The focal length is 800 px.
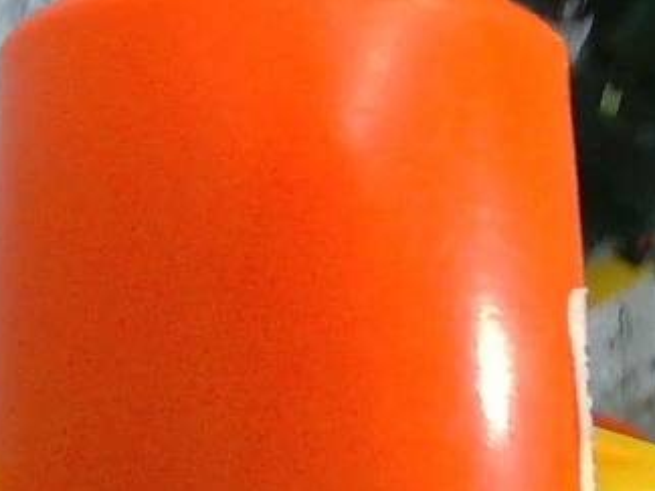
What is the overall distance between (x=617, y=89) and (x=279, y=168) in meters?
0.265

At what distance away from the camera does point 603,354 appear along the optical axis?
0.492 meters

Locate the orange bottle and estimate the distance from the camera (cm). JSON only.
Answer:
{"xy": [282, 283], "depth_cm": 5.2}

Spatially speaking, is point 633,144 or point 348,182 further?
point 633,144

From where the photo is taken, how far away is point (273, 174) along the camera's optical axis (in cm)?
5.2

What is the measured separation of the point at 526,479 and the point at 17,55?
49 mm

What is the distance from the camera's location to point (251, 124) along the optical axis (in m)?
0.052

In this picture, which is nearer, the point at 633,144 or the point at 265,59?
the point at 265,59

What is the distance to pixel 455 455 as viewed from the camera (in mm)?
55

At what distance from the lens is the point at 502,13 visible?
0.061m

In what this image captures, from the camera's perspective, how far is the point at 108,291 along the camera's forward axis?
53mm

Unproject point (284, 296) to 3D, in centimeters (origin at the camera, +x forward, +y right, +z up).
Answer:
(5.2, -0.3, -0.3)

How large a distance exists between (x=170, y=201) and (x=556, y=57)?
3.6cm

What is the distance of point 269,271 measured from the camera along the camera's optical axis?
0.171 ft

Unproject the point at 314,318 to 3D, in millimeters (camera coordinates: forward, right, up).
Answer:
(52, -1, -5)

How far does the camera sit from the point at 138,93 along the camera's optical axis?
0.052m

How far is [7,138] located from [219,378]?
0.087 ft
